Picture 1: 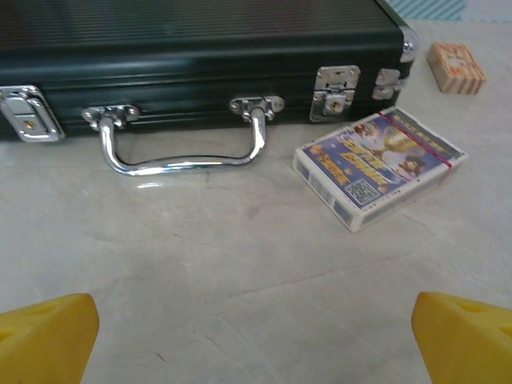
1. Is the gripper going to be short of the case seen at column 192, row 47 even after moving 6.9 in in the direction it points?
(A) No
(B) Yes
A
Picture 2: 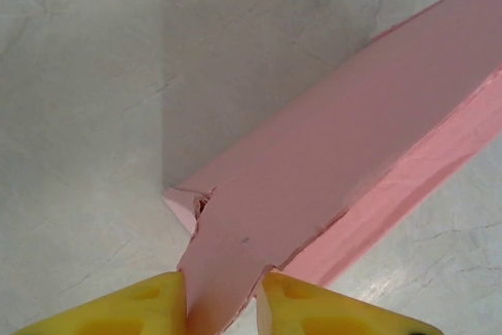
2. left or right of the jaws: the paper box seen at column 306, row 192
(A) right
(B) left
A
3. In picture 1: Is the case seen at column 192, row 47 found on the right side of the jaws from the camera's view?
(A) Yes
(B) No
B
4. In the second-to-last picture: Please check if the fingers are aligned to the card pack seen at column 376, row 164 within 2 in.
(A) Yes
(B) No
B
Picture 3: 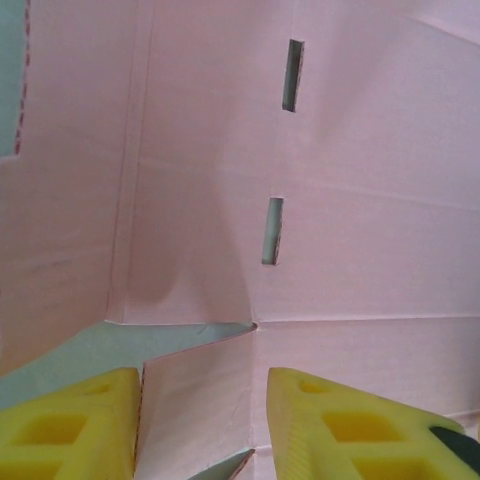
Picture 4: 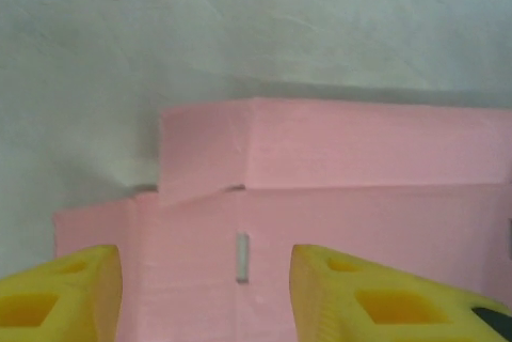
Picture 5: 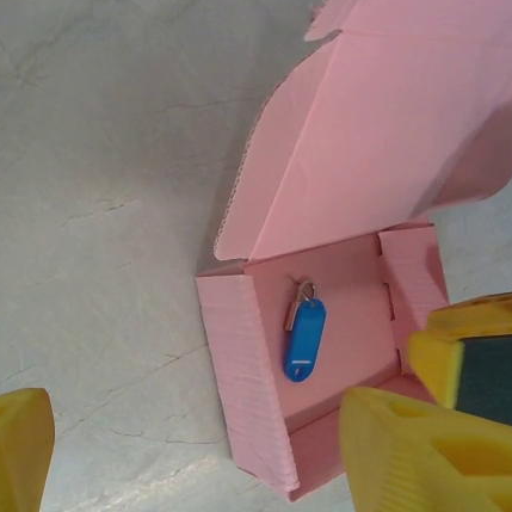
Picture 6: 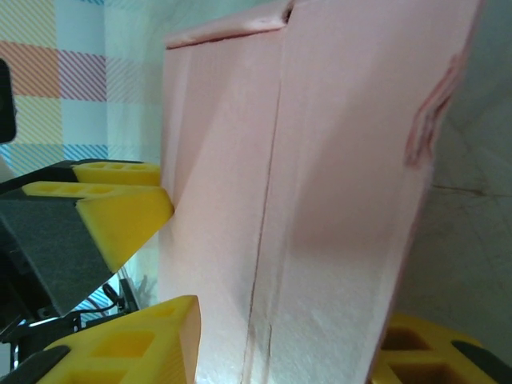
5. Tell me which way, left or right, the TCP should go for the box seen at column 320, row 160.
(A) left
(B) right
B
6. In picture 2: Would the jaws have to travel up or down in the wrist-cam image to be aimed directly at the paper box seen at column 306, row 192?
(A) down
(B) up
B
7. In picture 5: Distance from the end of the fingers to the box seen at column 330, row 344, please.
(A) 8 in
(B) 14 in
A
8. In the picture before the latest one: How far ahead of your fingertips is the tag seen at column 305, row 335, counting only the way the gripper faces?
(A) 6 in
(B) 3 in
A
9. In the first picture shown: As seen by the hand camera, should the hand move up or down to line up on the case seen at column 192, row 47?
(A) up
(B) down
A
